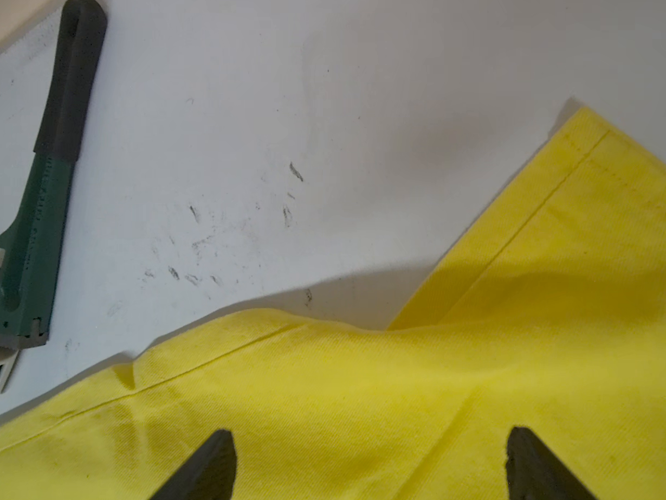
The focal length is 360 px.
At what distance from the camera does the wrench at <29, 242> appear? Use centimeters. 25.3 centimeters
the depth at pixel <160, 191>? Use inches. 9.6 inches
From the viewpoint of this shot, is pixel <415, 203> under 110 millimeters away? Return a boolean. false
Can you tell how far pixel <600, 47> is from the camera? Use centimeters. 16.4 centimeters
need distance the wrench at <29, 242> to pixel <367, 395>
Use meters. 0.236 meters
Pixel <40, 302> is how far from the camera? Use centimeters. 25.5 centimeters
